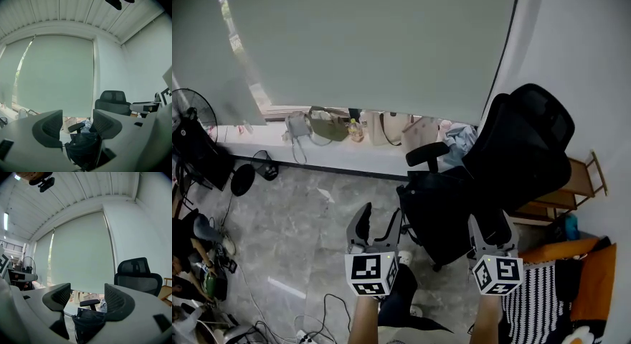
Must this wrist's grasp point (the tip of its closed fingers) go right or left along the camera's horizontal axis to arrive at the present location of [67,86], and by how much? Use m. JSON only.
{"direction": "left", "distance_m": 0.336}

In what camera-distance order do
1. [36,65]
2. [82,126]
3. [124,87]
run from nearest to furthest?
1. [82,126]
2. [36,65]
3. [124,87]

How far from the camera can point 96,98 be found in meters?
0.936

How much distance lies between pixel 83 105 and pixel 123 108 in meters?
0.669

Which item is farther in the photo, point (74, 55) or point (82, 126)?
point (74, 55)

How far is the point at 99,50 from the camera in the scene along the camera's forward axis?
3.321 ft

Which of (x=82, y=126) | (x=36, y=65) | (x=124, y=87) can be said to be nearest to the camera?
(x=82, y=126)

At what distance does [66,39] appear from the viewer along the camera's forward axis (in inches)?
39.29

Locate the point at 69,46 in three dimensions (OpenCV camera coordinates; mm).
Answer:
(-363, -949, 1001)

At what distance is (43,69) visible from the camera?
0.773m

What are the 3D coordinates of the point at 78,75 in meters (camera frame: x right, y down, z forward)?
(-0.155, -0.206, 0.994)

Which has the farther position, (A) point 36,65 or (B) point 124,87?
(B) point 124,87

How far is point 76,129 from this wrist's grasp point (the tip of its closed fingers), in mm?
583

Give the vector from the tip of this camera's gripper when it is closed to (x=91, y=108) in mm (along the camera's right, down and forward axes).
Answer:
(122, 415, 882)

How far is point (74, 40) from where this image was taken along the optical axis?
106.7cm

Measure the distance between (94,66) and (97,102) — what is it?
2.569ft

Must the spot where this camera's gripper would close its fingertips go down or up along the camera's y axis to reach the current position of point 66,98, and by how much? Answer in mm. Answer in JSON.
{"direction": "down", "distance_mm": 188}

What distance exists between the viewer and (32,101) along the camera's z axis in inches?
25.20

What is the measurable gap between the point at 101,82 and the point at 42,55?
137.8cm

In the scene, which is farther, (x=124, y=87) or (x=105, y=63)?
(x=124, y=87)

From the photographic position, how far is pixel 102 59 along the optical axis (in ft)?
3.223

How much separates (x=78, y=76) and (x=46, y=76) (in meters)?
0.639

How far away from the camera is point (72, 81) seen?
0.939m

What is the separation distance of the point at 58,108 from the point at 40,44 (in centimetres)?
161.7

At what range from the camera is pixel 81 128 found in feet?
2.539

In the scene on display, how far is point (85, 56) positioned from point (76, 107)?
112.8 cm

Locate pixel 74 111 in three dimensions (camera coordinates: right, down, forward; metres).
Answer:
(-0.214, 0.473, 0.879)
